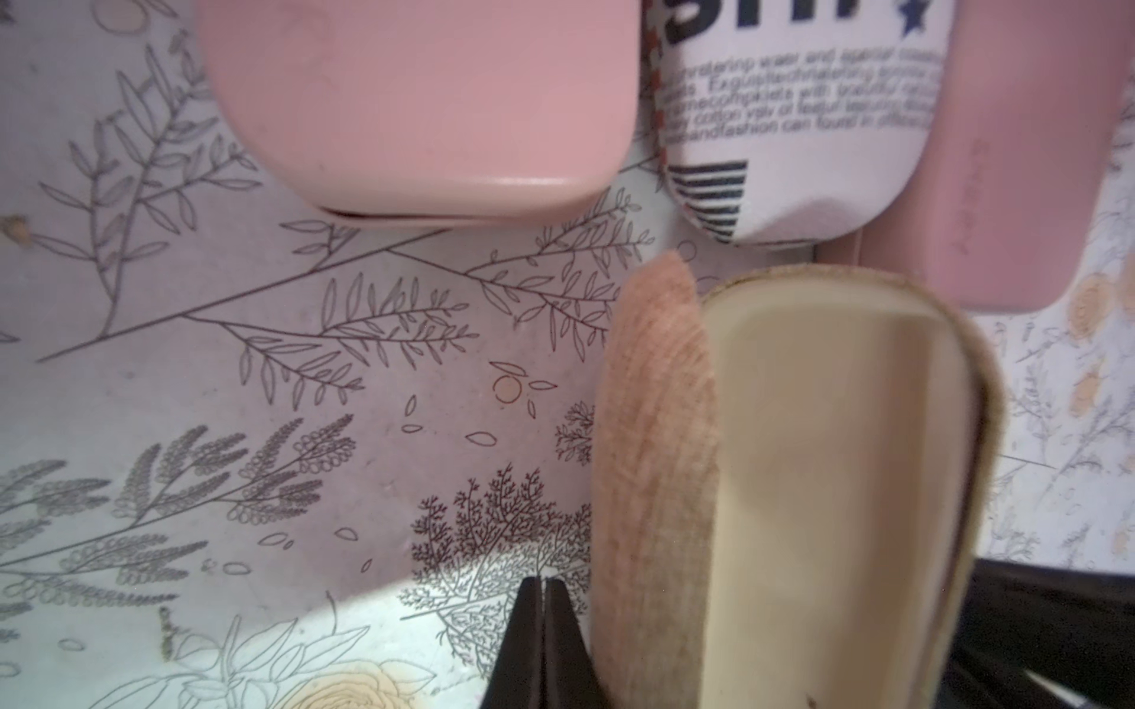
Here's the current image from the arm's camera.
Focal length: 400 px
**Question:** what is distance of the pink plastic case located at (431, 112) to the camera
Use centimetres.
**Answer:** 6.3 centimeters

